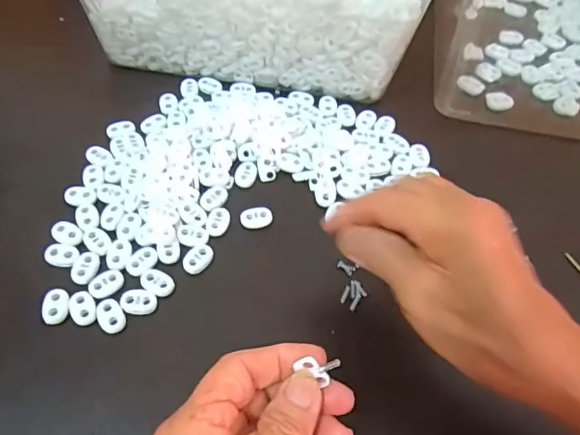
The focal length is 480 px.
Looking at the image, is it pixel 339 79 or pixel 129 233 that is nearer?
pixel 129 233

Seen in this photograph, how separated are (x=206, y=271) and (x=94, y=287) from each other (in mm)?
73

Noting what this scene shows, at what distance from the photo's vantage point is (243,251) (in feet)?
1.091

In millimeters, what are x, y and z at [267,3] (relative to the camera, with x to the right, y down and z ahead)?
(-17, -158, 351)

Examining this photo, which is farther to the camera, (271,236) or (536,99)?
(536,99)

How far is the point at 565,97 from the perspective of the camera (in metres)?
0.440

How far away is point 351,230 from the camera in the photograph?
0.250 m

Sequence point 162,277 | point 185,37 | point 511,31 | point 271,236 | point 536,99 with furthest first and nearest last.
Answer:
point 511,31 → point 536,99 → point 185,37 → point 271,236 → point 162,277

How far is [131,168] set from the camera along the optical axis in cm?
35.3

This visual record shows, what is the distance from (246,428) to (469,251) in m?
0.128

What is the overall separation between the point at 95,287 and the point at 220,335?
0.285 ft

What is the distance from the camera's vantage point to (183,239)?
0.321 meters

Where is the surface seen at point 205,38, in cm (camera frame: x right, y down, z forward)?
(-6.9, -14.5, 38.2)

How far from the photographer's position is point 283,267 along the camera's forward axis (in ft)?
1.110

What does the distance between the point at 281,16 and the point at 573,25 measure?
334 mm

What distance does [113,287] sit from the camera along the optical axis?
299mm

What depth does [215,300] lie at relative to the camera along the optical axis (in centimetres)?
31.7

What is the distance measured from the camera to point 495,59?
0.465 meters

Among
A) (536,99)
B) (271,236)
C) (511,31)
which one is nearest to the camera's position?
(271,236)

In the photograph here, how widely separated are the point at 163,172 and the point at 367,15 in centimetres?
18.9

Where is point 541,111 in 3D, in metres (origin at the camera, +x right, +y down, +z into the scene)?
(0.218, -0.092, 0.431)

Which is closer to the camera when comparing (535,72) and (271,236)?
(271,236)

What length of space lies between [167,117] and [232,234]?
0.125 metres
